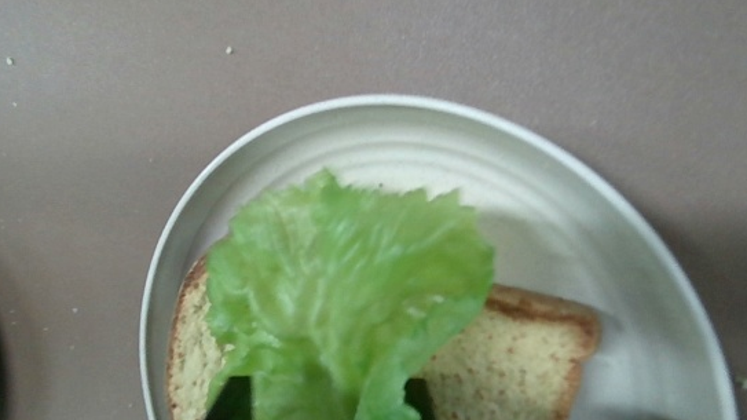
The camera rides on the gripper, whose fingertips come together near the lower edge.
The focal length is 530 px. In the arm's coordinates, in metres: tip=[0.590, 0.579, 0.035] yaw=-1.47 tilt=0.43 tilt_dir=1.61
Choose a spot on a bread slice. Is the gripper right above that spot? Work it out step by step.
Bread slice: pixel (498, 365)
Going straight down, the gripper lands at: (328, 408)
Offset right in the image ≈ 0.049 m
Offset up in the image ≈ 0.014 m
Image right, in the arm's axes = (cos(yaw), sin(yaw)) = (cos(-1.47), sin(-1.47)) = (0.101, -0.995)
Image up, in the arm's axes = (-sin(yaw), cos(yaw)) = (0.995, 0.101)
Move = offset right × image right + offset up × image up = 0.049 × (0.101, -0.995) + 0.014 × (0.995, 0.101) = (0.019, -0.047) m
Target = tip + move = (0.590, 0.579) + (0.019, -0.047) = (0.609, 0.532) m
Length of the move = √(0.019² + (-0.047)²) = 0.051 m
Lined up (within 0.02 m)? 0.051 ≥ 0.02, so no
